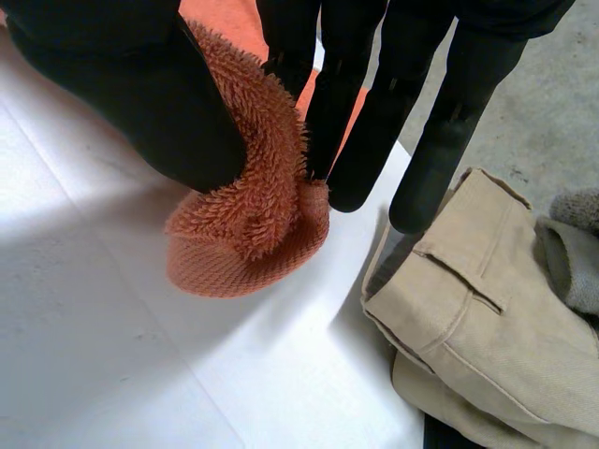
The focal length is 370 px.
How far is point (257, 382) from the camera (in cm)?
16.8
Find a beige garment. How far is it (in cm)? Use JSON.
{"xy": [496, 354], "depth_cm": 16.8}
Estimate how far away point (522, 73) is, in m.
0.511
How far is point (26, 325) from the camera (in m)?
0.121
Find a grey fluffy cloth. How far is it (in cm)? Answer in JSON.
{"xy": [571, 243], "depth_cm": 21.6}
